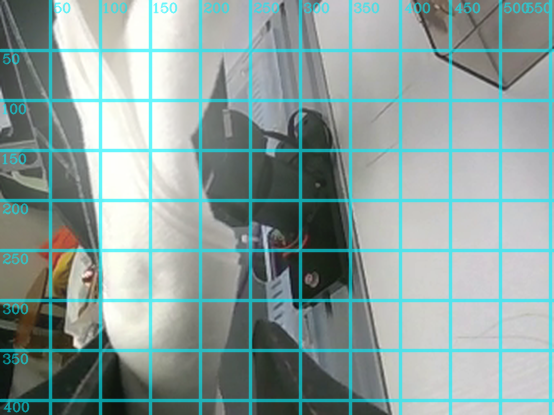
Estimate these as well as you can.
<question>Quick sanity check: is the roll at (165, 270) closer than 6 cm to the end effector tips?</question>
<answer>yep</answer>
